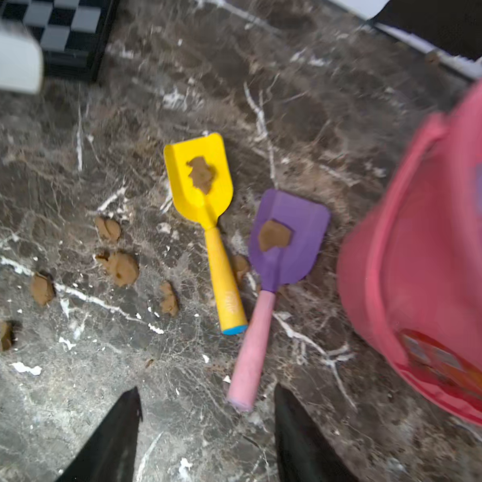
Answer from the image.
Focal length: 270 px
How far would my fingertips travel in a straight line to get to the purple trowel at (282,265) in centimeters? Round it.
21 centimetres
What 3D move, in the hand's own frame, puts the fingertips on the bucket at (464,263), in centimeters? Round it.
right by 11 centimetres, up by 3 centimetres and forward by 4 centimetres
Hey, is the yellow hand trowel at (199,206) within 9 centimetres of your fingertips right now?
no
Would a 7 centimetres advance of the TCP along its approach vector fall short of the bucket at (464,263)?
no
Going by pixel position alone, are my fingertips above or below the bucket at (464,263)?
below
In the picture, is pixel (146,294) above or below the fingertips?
above
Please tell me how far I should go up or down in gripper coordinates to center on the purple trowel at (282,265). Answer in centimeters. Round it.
down by 5 centimetres
